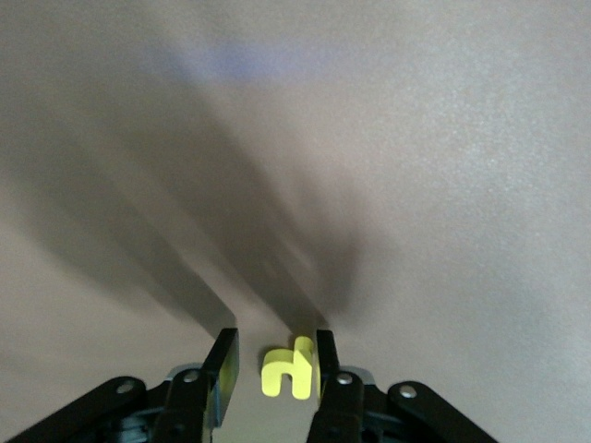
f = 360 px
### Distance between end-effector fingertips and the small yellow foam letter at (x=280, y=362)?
0.6 centimeters

